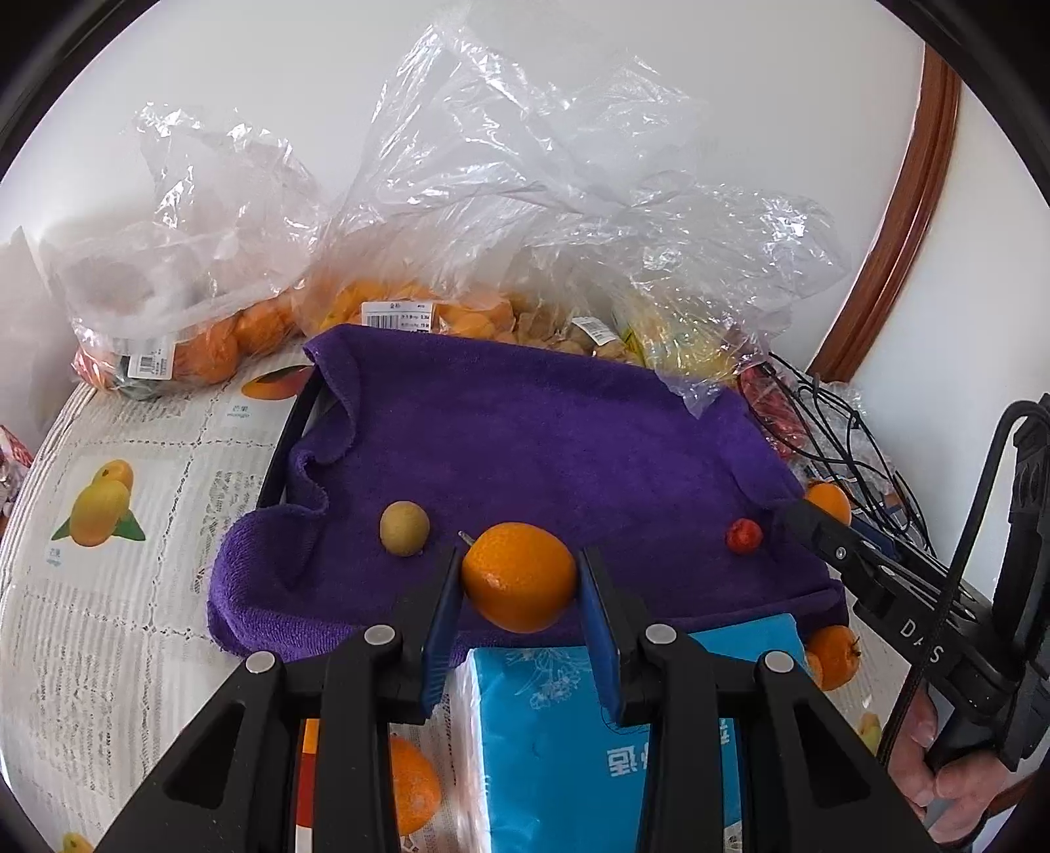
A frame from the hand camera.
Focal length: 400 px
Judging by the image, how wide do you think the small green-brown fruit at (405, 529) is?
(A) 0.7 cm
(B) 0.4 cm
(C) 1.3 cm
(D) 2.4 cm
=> D
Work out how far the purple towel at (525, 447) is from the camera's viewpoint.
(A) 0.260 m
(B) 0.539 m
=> A
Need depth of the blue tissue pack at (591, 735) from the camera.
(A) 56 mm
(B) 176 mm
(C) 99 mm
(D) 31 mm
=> C
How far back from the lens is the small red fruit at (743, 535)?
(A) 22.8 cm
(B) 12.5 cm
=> A
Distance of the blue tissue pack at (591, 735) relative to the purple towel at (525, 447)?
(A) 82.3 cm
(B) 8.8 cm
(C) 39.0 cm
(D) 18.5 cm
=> D
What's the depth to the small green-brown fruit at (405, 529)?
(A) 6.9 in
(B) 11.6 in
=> A
